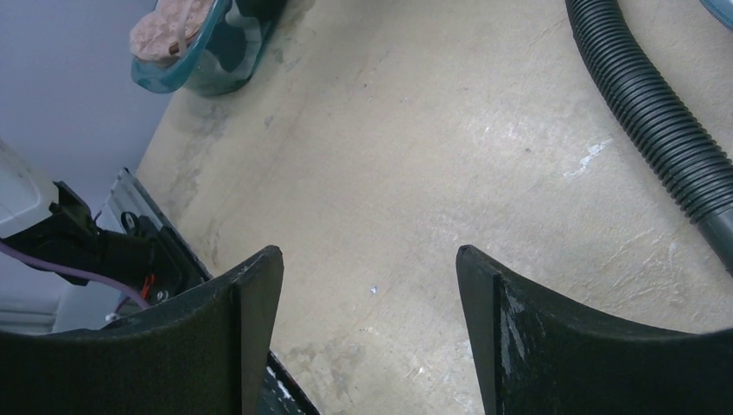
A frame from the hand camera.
1. What is the fingertip distance to the black hose at (685, 157)?
0.142 m
